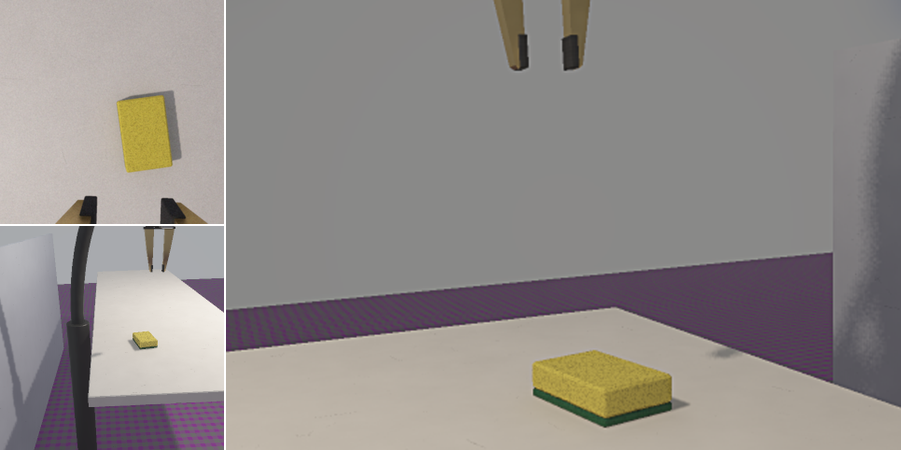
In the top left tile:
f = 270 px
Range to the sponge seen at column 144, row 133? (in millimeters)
335 millimeters.
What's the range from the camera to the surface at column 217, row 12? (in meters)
0.356 meters.
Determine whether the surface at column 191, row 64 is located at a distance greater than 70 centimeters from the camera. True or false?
False.
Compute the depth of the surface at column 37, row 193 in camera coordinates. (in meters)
0.361 meters.
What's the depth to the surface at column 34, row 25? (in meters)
0.351 meters.
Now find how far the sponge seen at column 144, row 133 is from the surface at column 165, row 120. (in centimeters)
3.1 centimeters.
